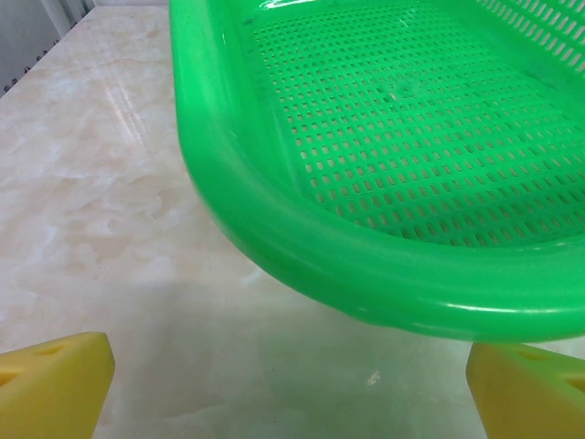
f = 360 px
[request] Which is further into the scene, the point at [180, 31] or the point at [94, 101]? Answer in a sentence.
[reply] Of the point at [180, 31] and the point at [94, 101], the more distant from the viewpoint is the point at [94, 101].
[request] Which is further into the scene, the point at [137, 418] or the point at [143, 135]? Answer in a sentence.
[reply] Of the point at [137, 418] and the point at [143, 135], the more distant from the viewpoint is the point at [143, 135].
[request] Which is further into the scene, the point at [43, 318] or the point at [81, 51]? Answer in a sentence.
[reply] Of the point at [43, 318] and the point at [81, 51], the more distant from the viewpoint is the point at [81, 51].
